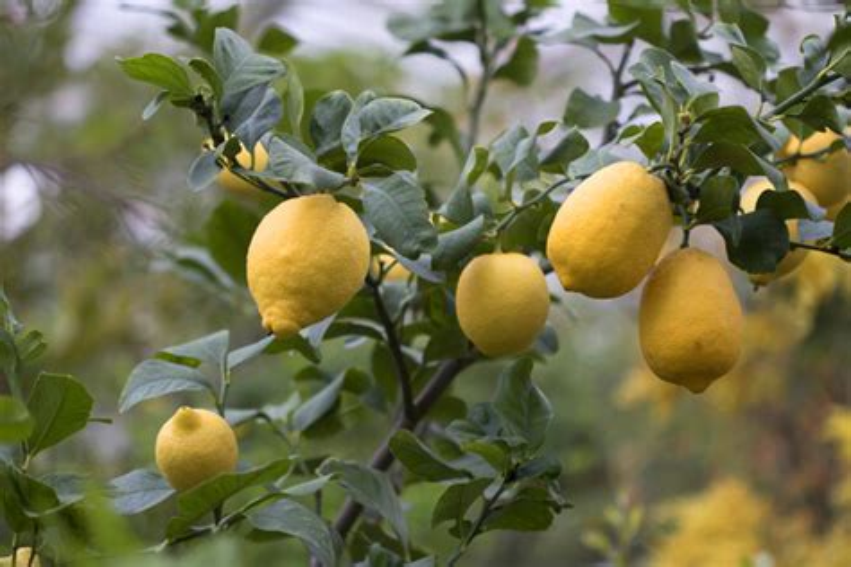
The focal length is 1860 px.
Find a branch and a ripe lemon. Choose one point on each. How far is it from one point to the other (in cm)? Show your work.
Branch: pixel (403, 424), depth ≈ 137.2 cm
Ripe lemon: pixel (690, 320), depth ≈ 111.1 cm
Gap across the image ≈ 19.3 cm
Depth gap = 137.2 − 111.1 = 26.1 cm
Straight-line distance = √(gap across the image² + depth gap²) = √(19.3² + 26.1²) = 32.5 cm
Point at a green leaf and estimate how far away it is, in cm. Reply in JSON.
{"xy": [221, 492], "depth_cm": 107.8}
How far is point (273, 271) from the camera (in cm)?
107.5
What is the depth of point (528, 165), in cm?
121.4
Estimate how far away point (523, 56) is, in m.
1.591
